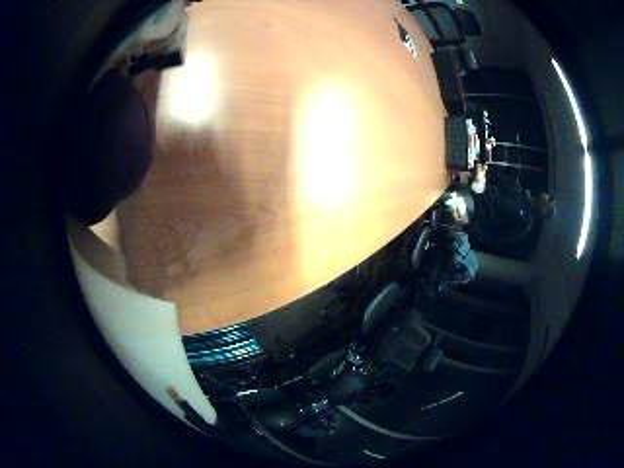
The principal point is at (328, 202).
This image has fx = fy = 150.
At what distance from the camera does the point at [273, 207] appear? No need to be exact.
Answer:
143 mm
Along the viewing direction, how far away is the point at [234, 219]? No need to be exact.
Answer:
119 mm
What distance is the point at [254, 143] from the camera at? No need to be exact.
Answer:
121 mm
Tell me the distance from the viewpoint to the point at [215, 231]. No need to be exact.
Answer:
109 mm
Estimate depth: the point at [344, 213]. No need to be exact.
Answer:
210 mm
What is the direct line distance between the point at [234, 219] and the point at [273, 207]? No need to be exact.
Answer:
40 mm
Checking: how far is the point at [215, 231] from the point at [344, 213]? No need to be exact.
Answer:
161 mm
